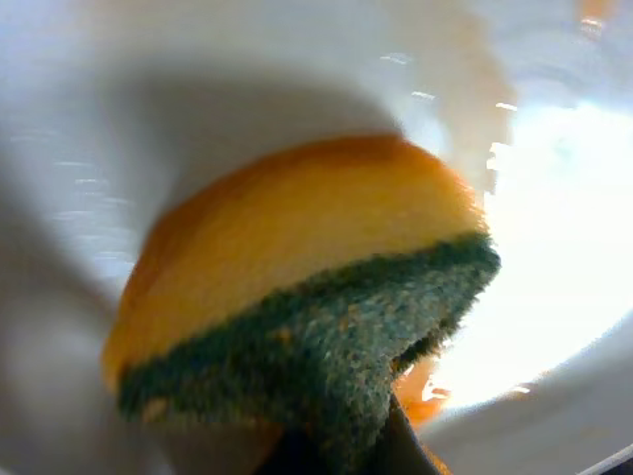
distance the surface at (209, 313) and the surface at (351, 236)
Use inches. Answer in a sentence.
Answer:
A string stretched from the surface at (209, 313) to the surface at (351, 236) would measure 0.9 in.
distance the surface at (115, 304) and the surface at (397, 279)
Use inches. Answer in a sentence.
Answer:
A string stretched from the surface at (115, 304) to the surface at (397, 279) would measure 2.0 in.
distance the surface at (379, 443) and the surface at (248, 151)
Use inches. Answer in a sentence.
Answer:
A string stretched from the surface at (379, 443) to the surface at (248, 151) would measure 2.0 in.
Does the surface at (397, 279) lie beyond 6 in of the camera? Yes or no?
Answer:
no
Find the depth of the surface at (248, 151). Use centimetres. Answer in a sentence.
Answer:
The z-distance from the camera to the surface at (248, 151) is 7.4 cm.
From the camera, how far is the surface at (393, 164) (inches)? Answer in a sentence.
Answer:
Measured from the camera, the surface at (393, 164) is 3.0 in away.
